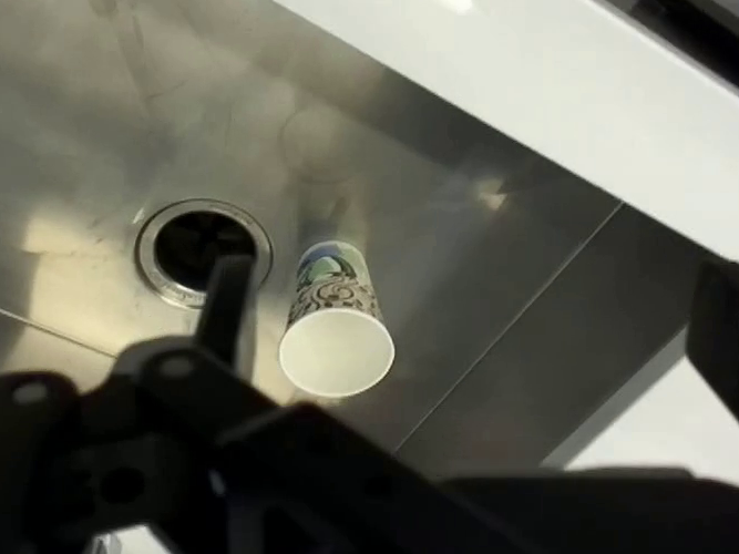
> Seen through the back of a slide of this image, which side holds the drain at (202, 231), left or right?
right
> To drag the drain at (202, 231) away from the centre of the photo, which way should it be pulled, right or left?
left
